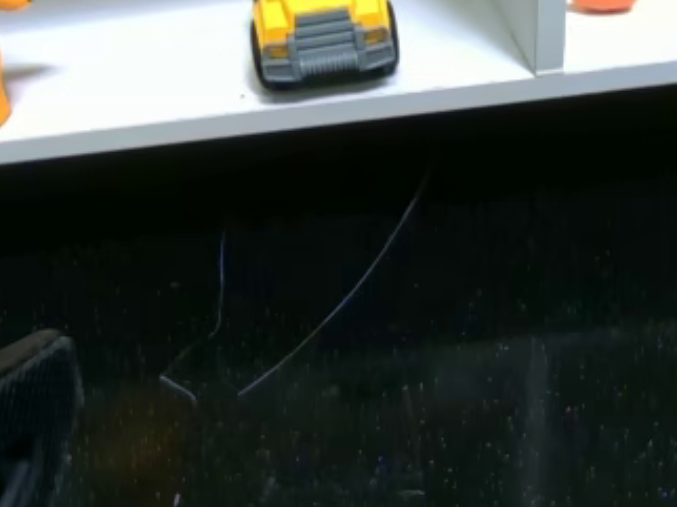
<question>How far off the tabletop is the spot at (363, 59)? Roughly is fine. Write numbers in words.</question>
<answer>twelve centimetres</answer>
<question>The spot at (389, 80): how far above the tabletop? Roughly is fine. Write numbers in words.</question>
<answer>ten centimetres</answer>
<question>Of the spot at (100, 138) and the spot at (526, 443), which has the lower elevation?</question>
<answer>the spot at (526, 443)</answer>
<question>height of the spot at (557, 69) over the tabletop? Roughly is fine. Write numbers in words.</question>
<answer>ten centimetres</answer>
